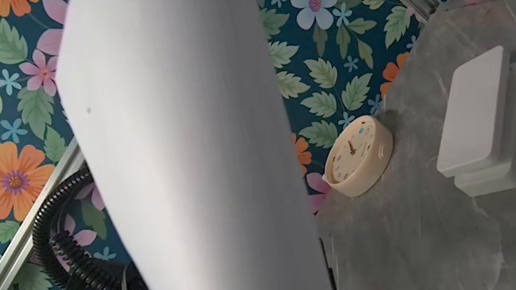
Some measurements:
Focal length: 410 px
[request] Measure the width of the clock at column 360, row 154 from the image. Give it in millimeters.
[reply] around 117 mm
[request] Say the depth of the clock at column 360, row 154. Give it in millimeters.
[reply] around 635 mm
